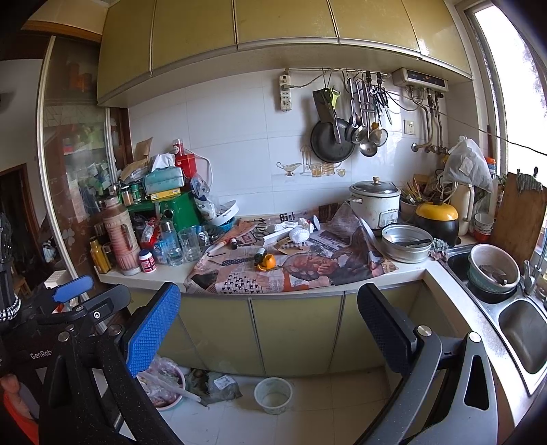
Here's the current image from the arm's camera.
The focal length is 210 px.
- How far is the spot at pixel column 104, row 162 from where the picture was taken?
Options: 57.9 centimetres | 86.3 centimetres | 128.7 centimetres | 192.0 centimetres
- 86.3 centimetres
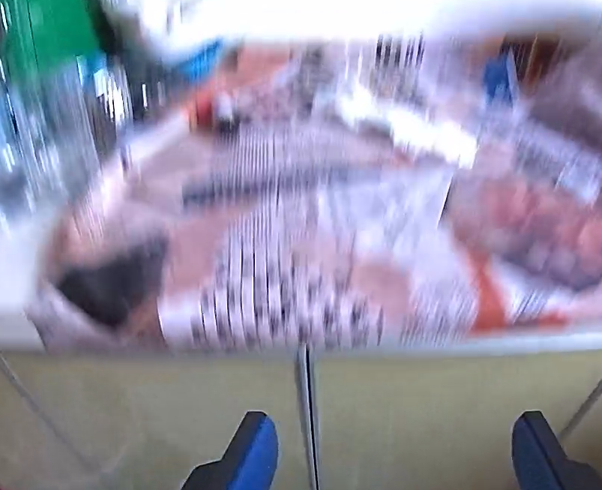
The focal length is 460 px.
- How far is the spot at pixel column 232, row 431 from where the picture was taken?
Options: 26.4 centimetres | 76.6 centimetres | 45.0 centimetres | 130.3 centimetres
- 45.0 centimetres
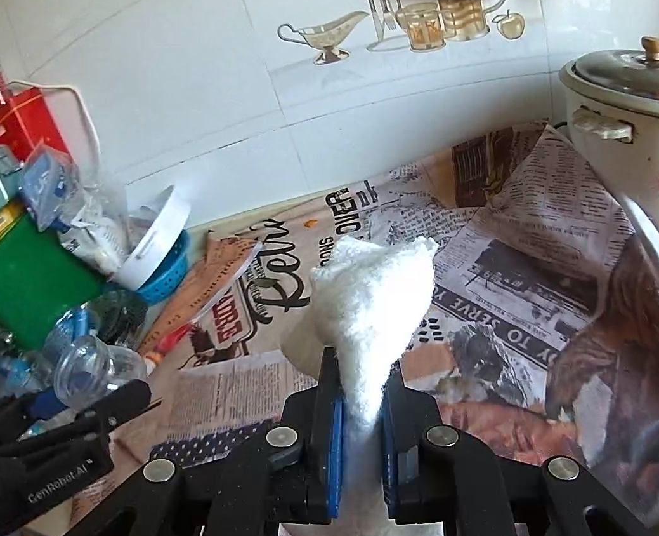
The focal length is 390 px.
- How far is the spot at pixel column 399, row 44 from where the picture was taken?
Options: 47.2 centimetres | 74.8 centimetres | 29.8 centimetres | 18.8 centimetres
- 47.2 centimetres
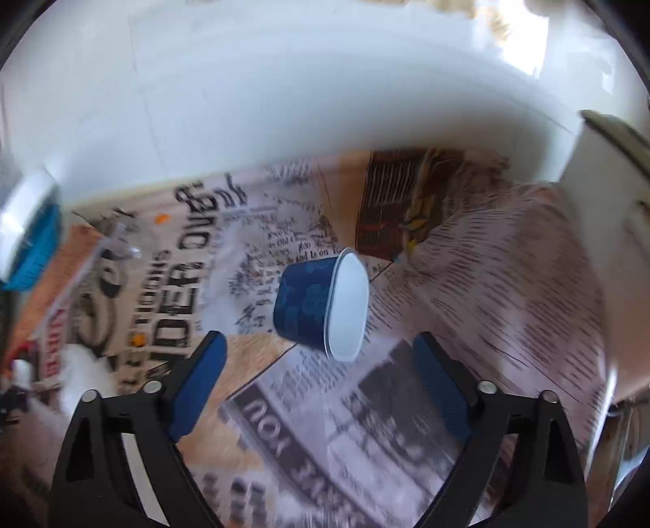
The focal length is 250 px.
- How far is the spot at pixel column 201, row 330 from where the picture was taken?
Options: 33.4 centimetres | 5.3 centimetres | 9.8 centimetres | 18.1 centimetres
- 18.1 centimetres
